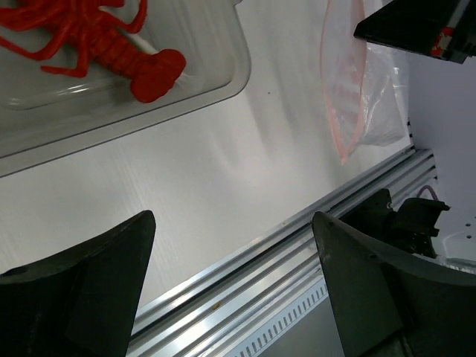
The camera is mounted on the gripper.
The separation between the fingertips and the lobster near column 76, row 22 measures 25.7 centimeters.
